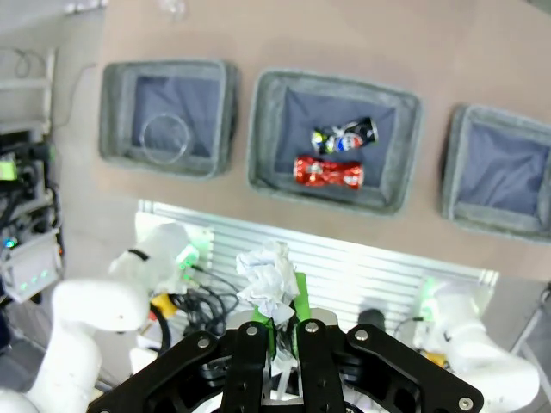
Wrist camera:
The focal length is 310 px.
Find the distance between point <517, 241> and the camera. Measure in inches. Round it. 21 in.
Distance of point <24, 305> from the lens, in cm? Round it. 262 cm.
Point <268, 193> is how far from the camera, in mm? 559 mm.
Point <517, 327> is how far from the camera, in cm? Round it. 146 cm.
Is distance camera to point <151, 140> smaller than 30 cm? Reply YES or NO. NO.
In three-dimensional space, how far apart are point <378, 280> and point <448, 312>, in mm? 210 mm.
